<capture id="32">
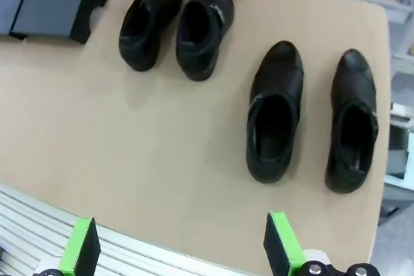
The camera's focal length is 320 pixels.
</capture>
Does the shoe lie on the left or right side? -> right
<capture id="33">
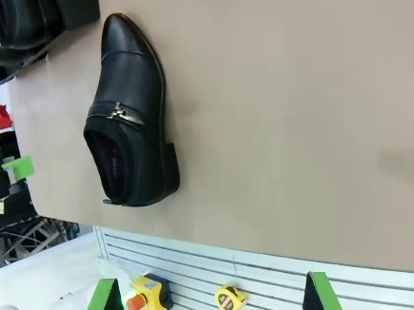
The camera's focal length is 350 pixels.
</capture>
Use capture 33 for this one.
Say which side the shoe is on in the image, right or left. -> left
